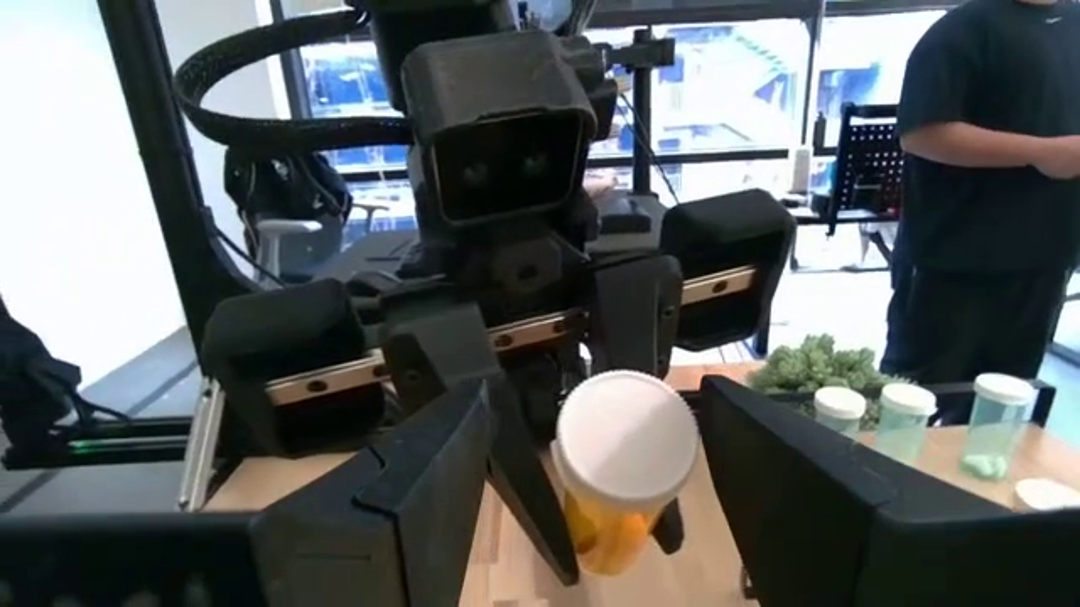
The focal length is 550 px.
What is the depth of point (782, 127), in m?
3.429
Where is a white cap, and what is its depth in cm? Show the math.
Location: (625, 454)
Opposite edges: (559, 419), (693, 460)
Apparent size = sqrt((693 - 559)^2 + (460 - 419)^2) = 140 px
Physical size: about 2.7 cm
Distance from the camera = focal length * physical size / apparent size = 550 * 2.7 / 140 = 10.6 cm
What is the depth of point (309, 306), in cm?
16.8
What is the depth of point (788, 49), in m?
3.271
